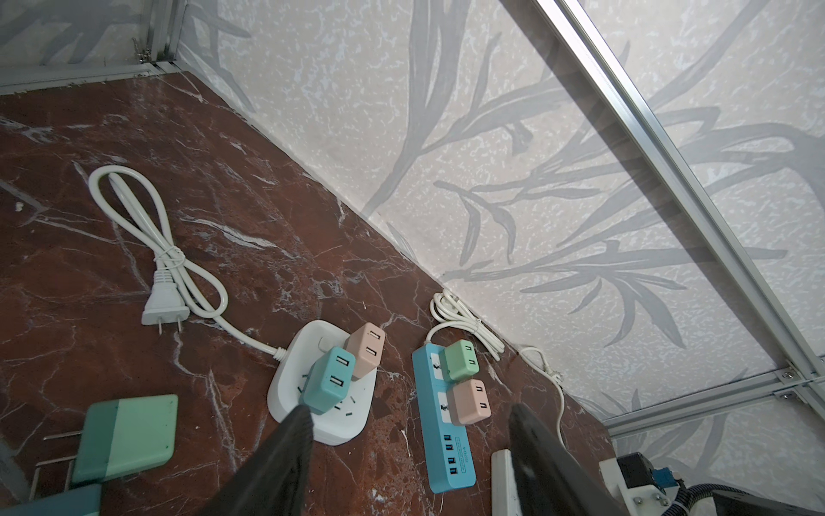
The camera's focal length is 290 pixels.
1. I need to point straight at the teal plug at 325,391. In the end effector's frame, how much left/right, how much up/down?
0.068 m left, 0.111 m down.
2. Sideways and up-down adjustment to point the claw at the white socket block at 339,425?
0.066 m left, 0.169 m down.
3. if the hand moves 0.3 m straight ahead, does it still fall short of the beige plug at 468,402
No.
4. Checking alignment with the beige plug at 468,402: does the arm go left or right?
Right.
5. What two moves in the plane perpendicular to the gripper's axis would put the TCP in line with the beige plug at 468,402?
0.073 m right, 0.221 m down.
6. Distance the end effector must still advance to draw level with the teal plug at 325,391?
Approximately 0.105 m.
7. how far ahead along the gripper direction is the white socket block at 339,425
Approximately 0.118 m.
